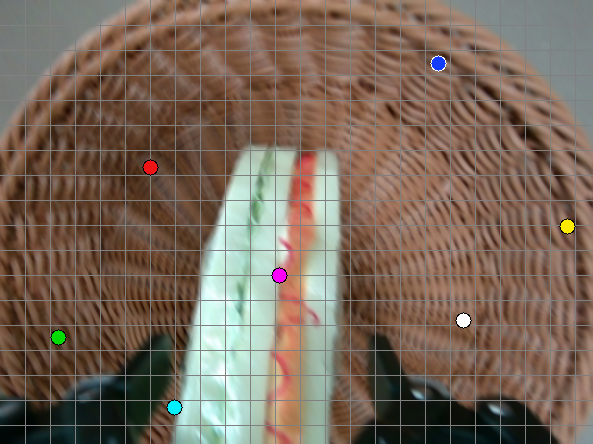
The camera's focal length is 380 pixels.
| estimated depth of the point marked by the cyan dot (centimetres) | 23 |
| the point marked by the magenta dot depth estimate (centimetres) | 14 |
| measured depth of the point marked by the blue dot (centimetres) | 16 |
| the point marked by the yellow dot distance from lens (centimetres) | 16 |
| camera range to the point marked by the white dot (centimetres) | 21 |
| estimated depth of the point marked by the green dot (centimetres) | 21 |
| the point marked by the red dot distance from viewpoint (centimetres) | 21 |
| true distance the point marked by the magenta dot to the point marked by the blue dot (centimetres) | 11 |
